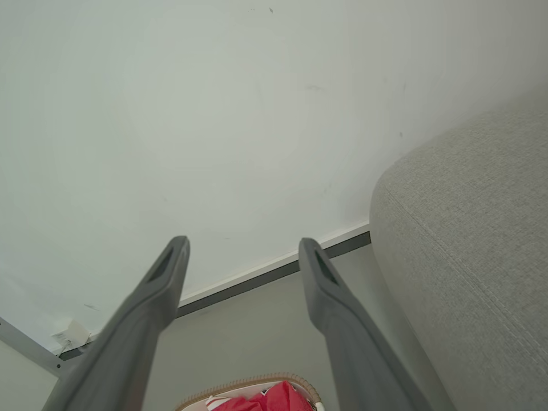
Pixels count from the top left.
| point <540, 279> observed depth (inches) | 8.1 |
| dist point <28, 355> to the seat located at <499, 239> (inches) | 43.4 |
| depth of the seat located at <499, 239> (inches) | 9.7 |
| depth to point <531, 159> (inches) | 10.9 |
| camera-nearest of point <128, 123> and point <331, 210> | point <128, 123> |
